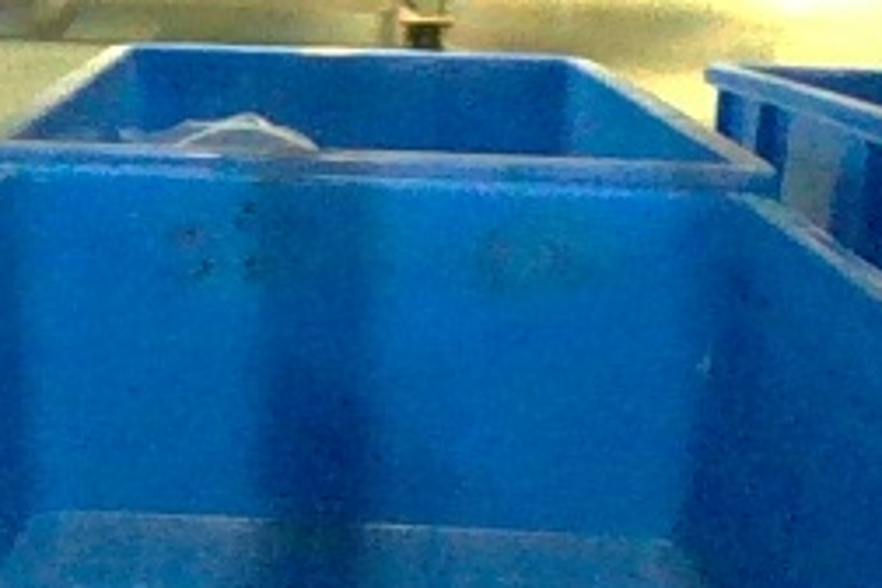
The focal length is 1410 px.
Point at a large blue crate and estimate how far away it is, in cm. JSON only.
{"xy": [379, 110], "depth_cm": 98.8}
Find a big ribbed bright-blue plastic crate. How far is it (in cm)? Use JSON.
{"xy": [488, 554], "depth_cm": 61.2}
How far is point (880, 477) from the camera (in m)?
0.409
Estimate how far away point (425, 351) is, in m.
0.605
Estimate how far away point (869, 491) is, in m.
0.414
